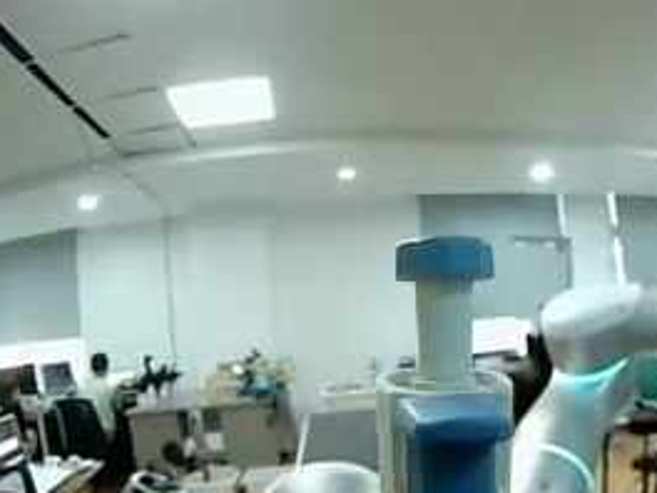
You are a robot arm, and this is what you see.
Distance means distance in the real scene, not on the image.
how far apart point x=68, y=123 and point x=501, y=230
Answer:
around 4.46 m
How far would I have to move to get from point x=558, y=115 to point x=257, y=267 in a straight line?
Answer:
around 3.15 m
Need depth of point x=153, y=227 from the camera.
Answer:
around 5.40 m
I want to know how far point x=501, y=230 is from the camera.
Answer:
around 5.63 m
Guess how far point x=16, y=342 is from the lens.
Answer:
around 5.16 m
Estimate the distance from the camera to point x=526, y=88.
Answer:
around 3.17 m
